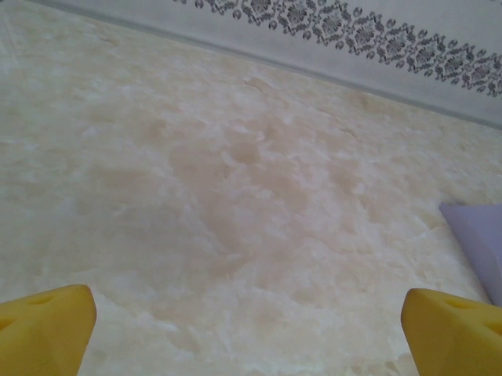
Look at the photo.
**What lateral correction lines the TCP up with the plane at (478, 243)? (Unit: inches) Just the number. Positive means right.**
11.1

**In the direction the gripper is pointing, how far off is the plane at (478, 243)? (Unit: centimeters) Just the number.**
24.1

